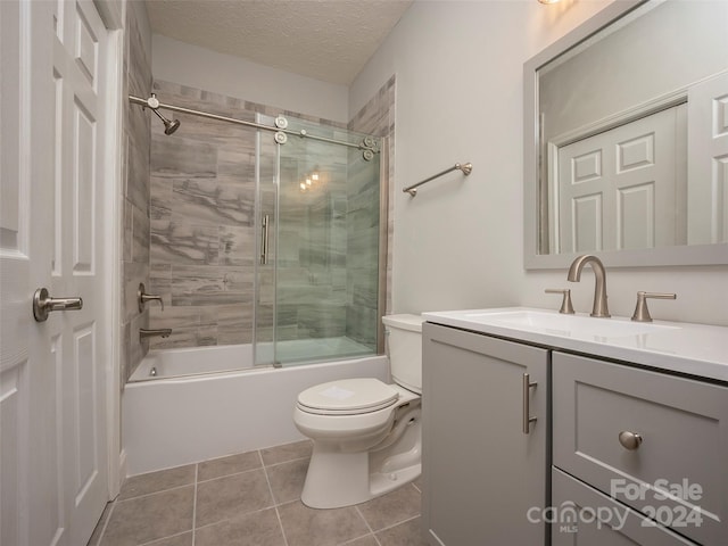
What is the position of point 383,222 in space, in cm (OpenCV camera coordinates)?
(14, -35, 222)

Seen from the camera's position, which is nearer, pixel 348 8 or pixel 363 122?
pixel 348 8

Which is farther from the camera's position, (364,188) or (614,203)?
(364,188)

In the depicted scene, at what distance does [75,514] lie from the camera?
1.01 m

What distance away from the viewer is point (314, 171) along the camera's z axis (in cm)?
210

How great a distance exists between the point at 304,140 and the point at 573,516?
2105 mm

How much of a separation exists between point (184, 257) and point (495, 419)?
7.76 feet

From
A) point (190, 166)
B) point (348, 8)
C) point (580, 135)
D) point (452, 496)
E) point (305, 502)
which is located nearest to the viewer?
point (452, 496)

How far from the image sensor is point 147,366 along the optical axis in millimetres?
1917

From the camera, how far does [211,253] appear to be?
247cm

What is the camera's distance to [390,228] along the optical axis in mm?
2203

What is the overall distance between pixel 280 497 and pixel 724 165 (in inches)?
72.9

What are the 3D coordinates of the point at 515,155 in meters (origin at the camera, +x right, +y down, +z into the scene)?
(0.63, -0.49, 1.31)

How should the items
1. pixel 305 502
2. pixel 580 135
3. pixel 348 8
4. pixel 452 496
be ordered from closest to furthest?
1. pixel 452 496
2. pixel 580 135
3. pixel 305 502
4. pixel 348 8

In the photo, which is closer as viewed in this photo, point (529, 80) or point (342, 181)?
point (529, 80)

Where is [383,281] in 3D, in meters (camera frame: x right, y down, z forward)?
(0.14, 0.06, 2.24)

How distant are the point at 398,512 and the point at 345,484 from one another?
24cm

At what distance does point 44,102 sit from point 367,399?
1.36 metres

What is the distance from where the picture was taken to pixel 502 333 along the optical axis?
31.0 inches

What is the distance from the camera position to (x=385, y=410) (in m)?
1.34

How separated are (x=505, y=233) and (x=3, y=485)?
159 cm

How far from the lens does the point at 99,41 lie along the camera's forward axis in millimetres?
1228

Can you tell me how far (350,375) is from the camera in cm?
201
